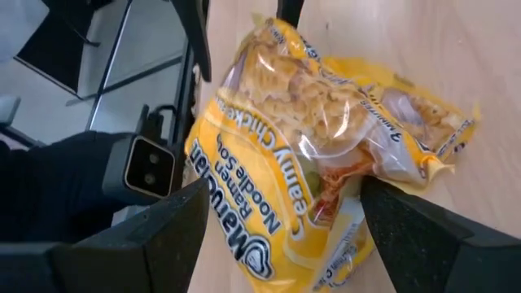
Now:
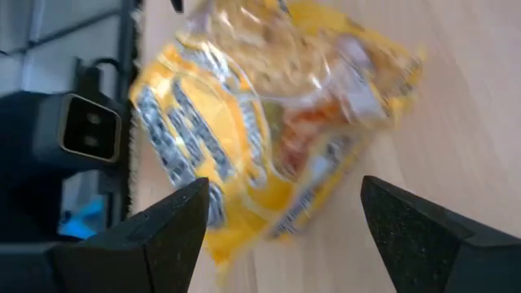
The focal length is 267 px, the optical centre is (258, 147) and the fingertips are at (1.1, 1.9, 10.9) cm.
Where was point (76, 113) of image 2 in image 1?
[139, 153]
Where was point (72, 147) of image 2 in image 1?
[134, 184]
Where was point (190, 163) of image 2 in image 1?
[240, 216]
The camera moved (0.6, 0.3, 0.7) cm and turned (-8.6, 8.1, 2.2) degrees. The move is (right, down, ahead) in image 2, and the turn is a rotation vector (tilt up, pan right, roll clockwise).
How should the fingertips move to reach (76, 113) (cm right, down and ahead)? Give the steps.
In image 1: (139, 153)
Lens distortion: small, but the parallax is too slight for a reliable depth
Depth ~ 18.2 cm
Right of the camera ~ -12.6 cm
Down from the camera ~ -2.3 cm
Offset = (right, down, depth) - fingertips = (-12.6, -2.3, 18.2) - (1.1, 1.9, 10.9) = (-13.7, -4.2, 7.3) cm
Is that point where the fingertips would close? no
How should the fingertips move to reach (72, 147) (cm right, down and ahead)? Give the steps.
In image 1: (134, 184)
Lens distortion: small, but the parallax is too slight for a reliable depth
Depth ~ 17.5 cm
Right of the camera ~ -12.4 cm
Down from the camera ~ 0.0 cm
Offset = (right, down, depth) - fingertips = (-12.4, 0.0, 17.5) - (1.1, 1.9, 10.9) = (-13.5, -1.9, 6.6) cm
Is that point where the fingertips would close? no
